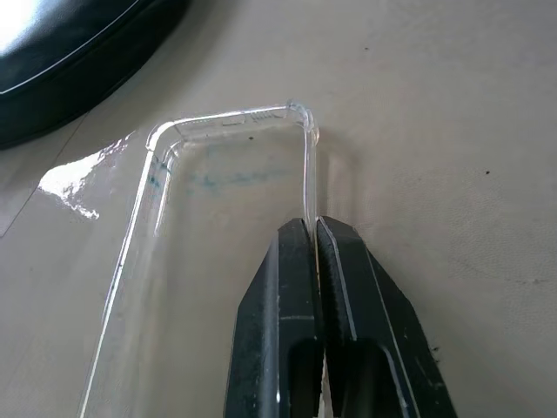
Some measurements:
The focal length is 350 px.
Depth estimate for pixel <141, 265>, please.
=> The camera is 12.0 cm from pixel <141, 265>.
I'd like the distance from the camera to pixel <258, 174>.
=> 12.5 cm from the camera.
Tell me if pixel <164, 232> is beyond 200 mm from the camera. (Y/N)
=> N
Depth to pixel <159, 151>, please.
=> That's 13.9 cm.
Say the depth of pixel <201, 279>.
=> 10.1 cm, roughly.
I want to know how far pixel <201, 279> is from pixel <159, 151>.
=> approx 6.3 cm
